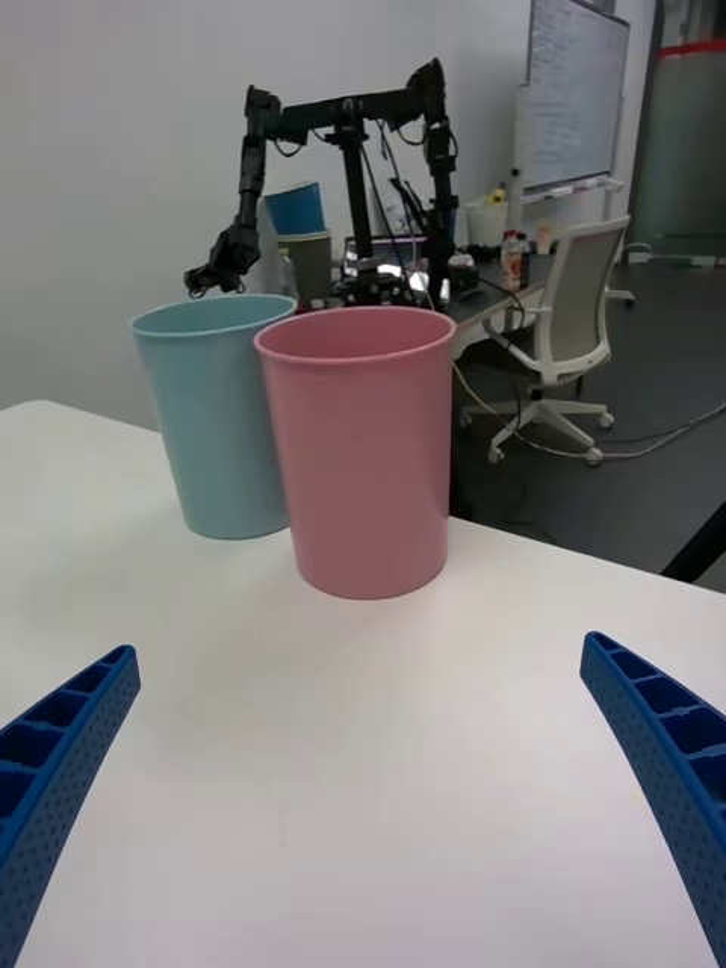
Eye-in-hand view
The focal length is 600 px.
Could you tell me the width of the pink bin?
Edge to edge, the pink bin spans 0.144 m.
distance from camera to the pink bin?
The camera sees the pink bin at a depth of 0.463 m.
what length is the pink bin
Based on the photo, the length of the pink bin is estimated at 0.267 m.
